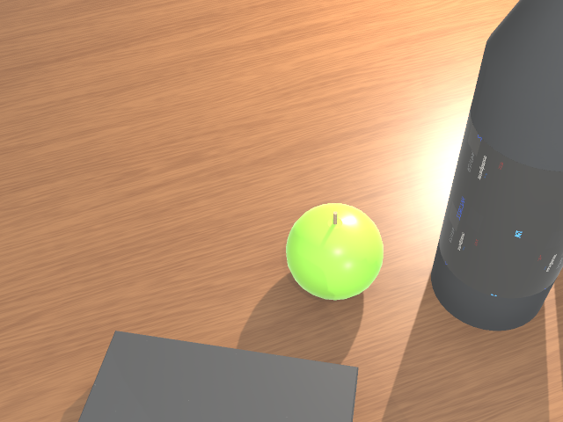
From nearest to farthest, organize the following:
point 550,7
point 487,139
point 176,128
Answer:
1. point 550,7
2. point 487,139
3. point 176,128

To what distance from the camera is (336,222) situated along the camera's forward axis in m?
0.382

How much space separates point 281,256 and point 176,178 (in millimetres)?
121

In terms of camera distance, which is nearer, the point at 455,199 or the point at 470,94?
the point at 455,199

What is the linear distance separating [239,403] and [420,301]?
0.147 m

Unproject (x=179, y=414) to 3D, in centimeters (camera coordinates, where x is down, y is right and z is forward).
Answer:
(11.5, -5.7, 34.0)

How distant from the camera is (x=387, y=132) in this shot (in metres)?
0.524

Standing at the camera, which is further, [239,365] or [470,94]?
[470,94]

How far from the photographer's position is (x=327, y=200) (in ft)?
1.565

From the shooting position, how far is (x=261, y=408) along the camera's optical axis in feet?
1.114

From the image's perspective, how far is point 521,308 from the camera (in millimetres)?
375

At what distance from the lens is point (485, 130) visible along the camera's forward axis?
0.965 feet

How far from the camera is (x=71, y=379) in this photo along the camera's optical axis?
0.389 metres

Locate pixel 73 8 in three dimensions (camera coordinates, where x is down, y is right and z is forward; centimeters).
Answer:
(-23.0, -23.6, 68.4)

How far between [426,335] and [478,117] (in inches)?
6.37

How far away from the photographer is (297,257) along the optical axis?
0.387 m

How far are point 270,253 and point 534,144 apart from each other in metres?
0.220

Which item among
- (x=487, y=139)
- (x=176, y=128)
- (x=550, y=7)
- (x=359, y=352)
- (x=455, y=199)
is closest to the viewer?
(x=550, y=7)

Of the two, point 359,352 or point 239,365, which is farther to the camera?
point 359,352

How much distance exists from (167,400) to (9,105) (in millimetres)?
368

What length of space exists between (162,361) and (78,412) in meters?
0.066

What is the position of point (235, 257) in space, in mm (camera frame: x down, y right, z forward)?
(34, -34, 446)

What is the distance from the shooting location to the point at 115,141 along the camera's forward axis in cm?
53.4
